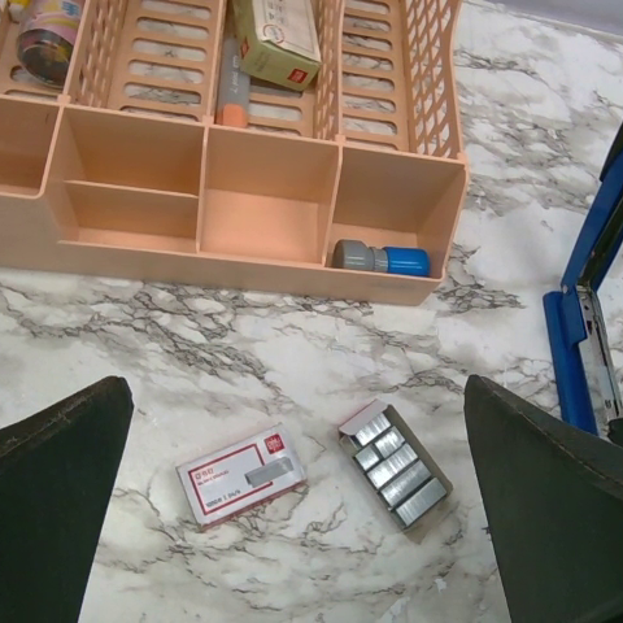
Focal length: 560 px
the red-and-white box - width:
4 centimetres
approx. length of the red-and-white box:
6 centimetres
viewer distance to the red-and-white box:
33 centimetres
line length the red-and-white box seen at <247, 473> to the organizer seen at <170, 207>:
17 centimetres
